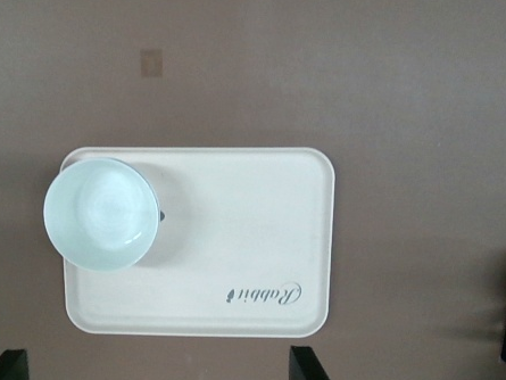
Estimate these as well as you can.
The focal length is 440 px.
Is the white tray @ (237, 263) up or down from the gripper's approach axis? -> down
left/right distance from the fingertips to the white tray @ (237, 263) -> right by 0.065 m
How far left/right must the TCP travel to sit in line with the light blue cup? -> left by 0.088 m
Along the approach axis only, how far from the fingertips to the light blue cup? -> 0.328 m
